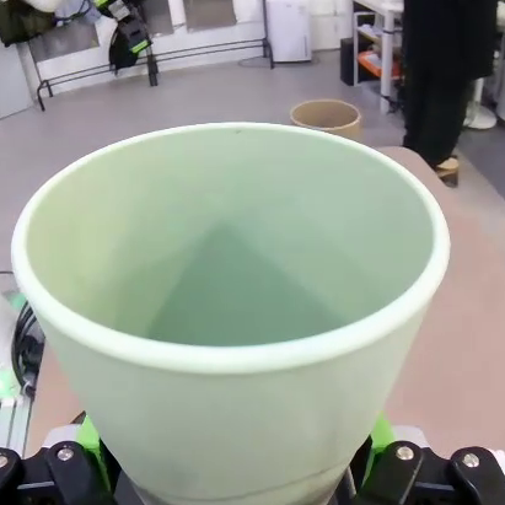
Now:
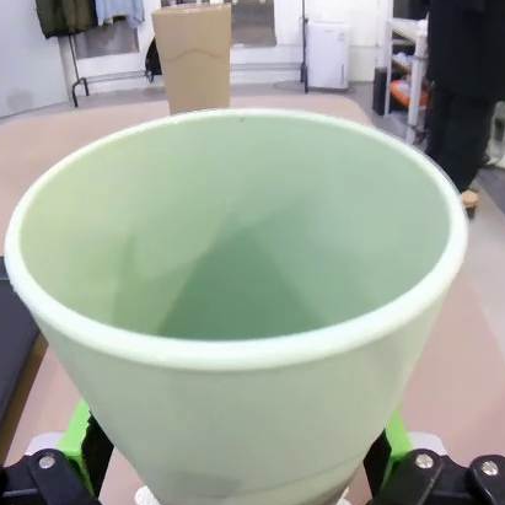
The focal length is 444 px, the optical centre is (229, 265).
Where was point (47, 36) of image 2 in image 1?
[6, 44]
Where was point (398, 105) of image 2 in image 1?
[368, 74]
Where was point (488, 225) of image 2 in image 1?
[470, 187]
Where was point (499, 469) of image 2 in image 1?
on the gripper
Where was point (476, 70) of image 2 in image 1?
[455, 53]
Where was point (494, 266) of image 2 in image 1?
[484, 228]
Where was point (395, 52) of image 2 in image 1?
[360, 23]
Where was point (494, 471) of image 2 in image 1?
on the gripper
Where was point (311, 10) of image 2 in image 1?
out of view
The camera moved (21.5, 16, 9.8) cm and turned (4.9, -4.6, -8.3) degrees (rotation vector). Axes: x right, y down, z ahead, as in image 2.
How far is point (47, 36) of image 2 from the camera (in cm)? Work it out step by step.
Match in image 1: (6, 44)
Lens distortion: too large to triangulate
Depth by eye ≈ 312.3 cm
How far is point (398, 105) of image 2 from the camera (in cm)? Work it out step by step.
Match in image 1: (368, 74)
Lens distortion: too large to triangulate
Depth by eye ≈ 281.8 cm
